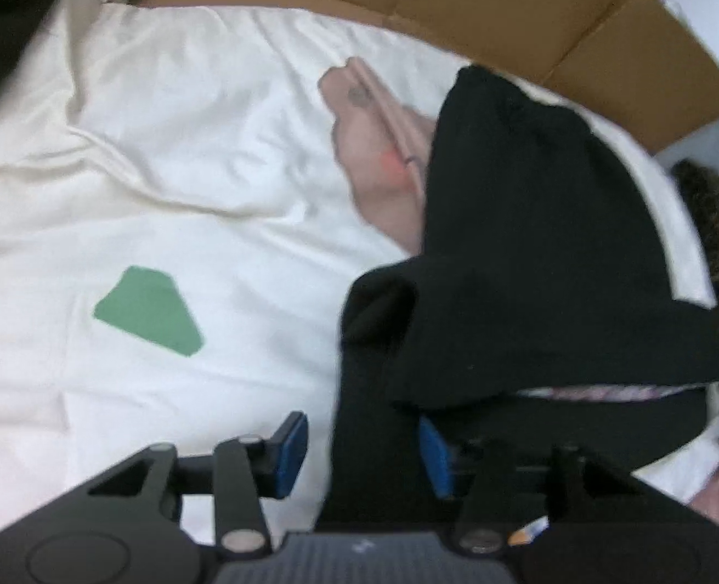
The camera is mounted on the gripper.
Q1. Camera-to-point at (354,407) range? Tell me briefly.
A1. It's about 16.2 cm away.

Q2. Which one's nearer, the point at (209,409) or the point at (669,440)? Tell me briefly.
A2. Closer: the point at (209,409)

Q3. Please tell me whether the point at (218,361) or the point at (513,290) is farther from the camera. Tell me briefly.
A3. The point at (513,290) is further.

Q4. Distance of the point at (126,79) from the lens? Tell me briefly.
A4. That's 20.0 cm.

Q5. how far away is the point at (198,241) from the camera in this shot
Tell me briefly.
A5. Roughly 18.3 cm from the viewpoint.

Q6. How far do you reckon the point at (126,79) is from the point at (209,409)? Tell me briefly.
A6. Looks like 21.2 cm.

